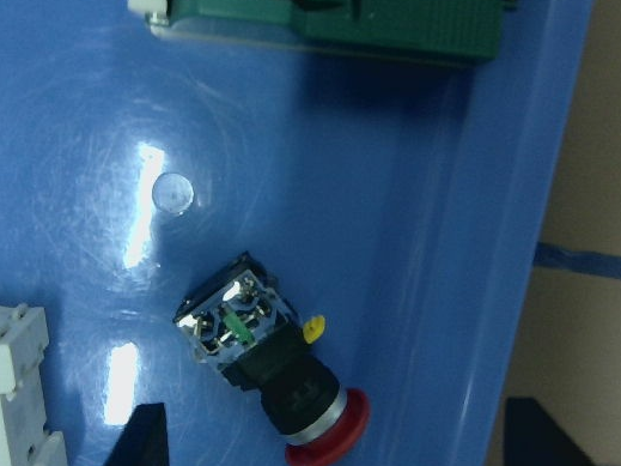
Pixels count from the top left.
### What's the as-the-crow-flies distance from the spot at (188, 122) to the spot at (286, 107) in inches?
1.5

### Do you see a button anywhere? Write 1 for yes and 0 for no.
1

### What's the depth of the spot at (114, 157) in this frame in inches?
8.0

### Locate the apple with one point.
Apple not visible.

